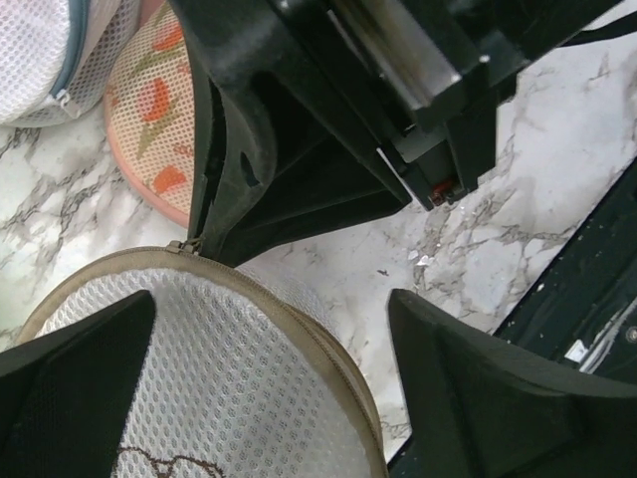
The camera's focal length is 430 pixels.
The camera is separated from pixel [10, 249] by 12.2 inches.
Pixel [453, 414] and pixel [98, 166] differ in depth, and the closer of them is pixel [453, 414].
The camera is separated from pixel [527, 156] by 13.3 inches.
distance from pixel [453, 414] to pixel [586, 79] is roughly 13.5 inches
